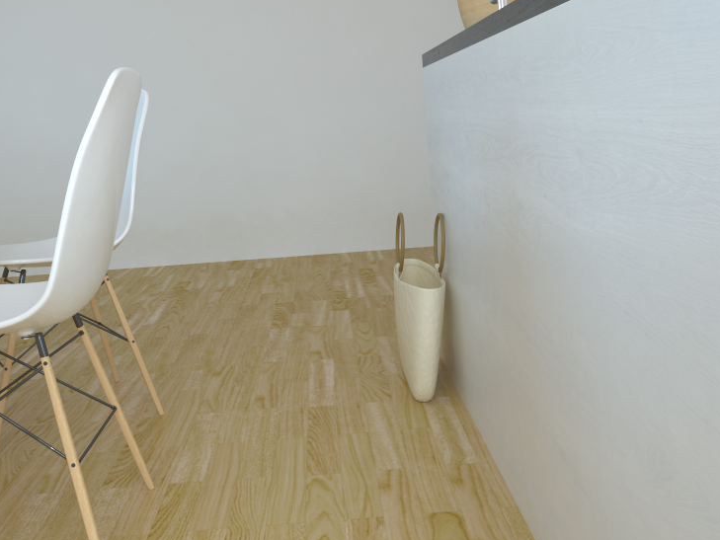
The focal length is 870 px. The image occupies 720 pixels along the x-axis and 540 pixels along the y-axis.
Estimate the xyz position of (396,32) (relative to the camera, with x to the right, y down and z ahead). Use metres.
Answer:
(0.21, -1.33, 4.79)

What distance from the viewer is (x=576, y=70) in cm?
111

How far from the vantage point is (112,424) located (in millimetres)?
2379

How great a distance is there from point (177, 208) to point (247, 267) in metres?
0.57

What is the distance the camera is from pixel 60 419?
156 centimetres

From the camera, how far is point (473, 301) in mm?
2084

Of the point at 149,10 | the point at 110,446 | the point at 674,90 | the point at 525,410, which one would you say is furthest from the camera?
the point at 149,10

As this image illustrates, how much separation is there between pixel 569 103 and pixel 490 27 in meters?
0.51

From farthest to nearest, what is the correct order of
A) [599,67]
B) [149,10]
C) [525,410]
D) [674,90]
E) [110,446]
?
1. [149,10]
2. [110,446]
3. [525,410]
4. [599,67]
5. [674,90]

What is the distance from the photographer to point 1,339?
344 centimetres

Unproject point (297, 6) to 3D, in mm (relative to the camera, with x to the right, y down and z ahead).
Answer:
(-345, -1465, 4740)

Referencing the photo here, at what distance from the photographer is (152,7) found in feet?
15.4

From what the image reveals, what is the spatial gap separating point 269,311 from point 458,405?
1.42 metres

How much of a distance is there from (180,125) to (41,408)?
101 inches

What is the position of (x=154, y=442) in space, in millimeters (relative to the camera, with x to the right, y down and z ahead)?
(-515, 430, 2229)

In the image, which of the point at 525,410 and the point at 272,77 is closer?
the point at 525,410

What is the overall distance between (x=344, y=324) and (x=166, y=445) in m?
1.21

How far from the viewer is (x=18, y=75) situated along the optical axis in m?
4.73

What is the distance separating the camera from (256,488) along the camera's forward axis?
1.93m

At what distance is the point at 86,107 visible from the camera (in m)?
4.78

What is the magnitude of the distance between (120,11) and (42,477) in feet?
10.9

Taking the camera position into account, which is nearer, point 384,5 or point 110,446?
point 110,446

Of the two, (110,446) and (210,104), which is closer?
(110,446)
